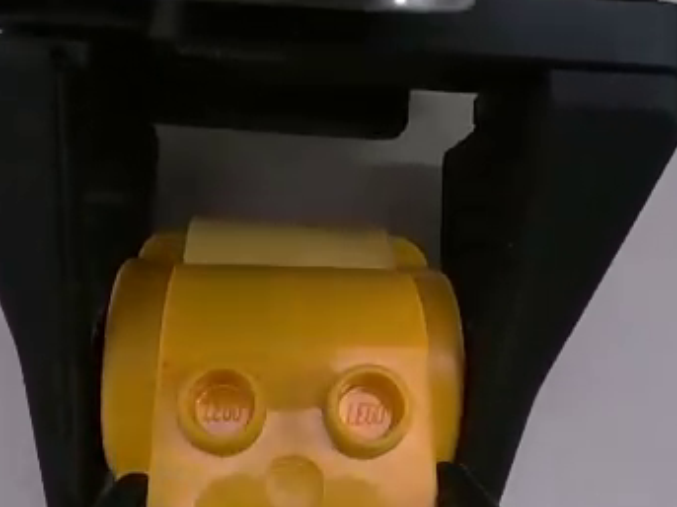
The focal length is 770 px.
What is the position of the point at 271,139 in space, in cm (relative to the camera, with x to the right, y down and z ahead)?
(-1.5, -2.5, 16.7)

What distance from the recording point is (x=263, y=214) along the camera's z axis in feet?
0.523

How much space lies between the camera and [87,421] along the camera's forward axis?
0.108 meters

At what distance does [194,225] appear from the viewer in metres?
0.111

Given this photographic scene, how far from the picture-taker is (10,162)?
92 mm

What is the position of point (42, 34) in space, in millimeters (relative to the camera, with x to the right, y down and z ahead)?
(-36, -27, 90)

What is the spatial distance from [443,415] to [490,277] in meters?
0.019

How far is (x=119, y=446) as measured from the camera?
3.66 inches

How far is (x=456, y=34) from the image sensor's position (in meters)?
0.091

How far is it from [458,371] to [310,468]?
0.090 ft

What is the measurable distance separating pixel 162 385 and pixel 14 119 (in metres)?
0.037

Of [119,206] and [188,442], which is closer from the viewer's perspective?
[188,442]

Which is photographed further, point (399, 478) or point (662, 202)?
point (662, 202)

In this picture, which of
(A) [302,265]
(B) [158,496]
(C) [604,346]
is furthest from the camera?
(C) [604,346]

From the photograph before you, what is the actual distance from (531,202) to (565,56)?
0.018m

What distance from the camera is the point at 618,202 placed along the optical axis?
0.317 ft

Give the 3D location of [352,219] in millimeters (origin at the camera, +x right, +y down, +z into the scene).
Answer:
(3, -7, 162)

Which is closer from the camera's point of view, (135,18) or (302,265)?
(135,18)

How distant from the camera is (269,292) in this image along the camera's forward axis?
97mm

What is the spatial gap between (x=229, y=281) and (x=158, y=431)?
0.021 meters

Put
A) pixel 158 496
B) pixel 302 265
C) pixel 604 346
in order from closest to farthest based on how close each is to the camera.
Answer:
1. pixel 158 496
2. pixel 302 265
3. pixel 604 346

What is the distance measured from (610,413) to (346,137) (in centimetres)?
7.5

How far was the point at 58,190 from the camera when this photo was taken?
0.309ft
